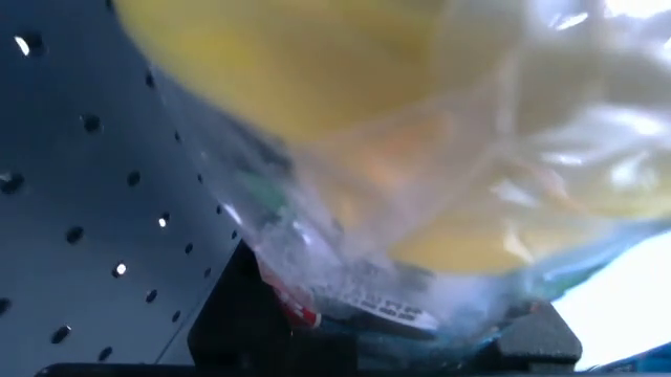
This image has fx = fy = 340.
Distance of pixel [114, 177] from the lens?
about 4.3 inches
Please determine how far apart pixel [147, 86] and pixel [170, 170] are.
about 1.2 inches
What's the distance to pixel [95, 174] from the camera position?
about 4.1 inches
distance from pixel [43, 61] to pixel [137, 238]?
about 2.4 inches
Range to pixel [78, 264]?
about 4.1 inches
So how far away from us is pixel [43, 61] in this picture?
about 3.3 inches
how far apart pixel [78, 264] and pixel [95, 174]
about 1.1 inches
